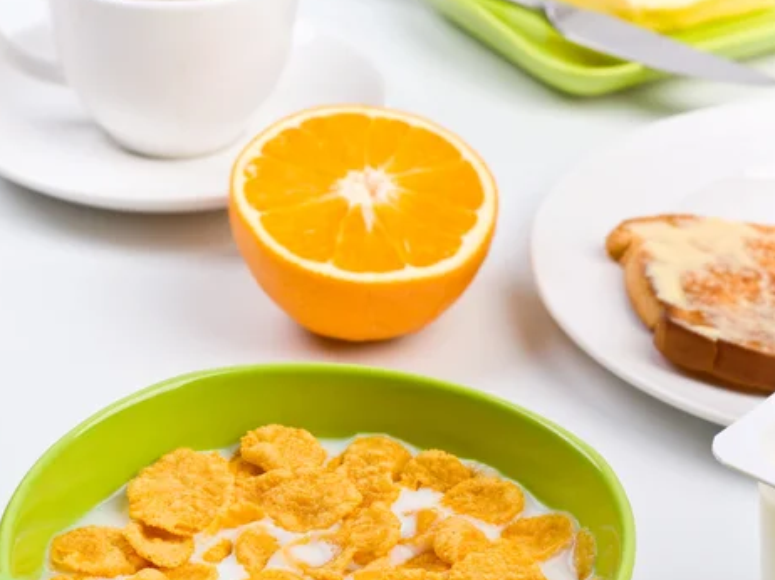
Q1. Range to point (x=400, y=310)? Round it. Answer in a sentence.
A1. I'd estimate 72 centimetres.

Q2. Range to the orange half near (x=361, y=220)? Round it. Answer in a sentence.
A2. I'd estimate 72 centimetres.

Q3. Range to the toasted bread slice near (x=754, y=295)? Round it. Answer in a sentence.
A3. I'd estimate 73 centimetres.

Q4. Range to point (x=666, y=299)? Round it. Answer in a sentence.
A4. I'd estimate 72 centimetres.

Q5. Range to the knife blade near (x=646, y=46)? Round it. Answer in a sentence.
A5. I'd estimate 86 centimetres.

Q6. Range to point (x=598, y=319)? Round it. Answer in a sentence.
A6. I'd estimate 73 centimetres.

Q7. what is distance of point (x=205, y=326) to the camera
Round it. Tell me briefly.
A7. 75 centimetres.

